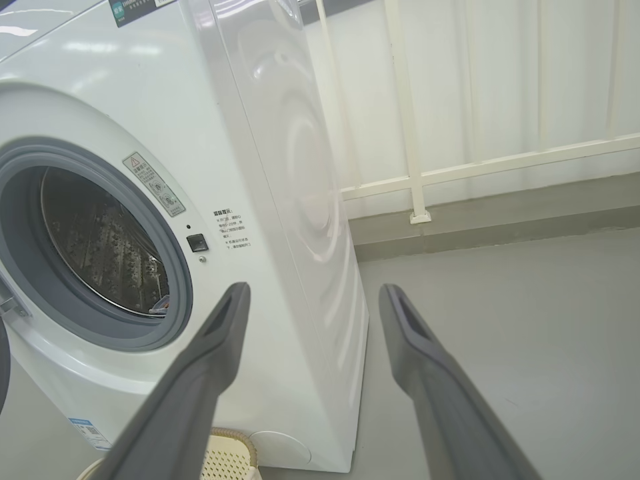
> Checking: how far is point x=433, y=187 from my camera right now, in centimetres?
The camera is 134.5cm from point x=433, y=187.
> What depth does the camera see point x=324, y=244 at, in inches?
Approximately 22.8in.
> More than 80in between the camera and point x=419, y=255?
Nope.
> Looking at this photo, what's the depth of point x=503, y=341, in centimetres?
The camera is 74.0cm from point x=503, y=341.
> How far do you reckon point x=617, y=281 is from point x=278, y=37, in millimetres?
It comes to 955mm.
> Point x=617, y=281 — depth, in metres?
0.821m, roughly.
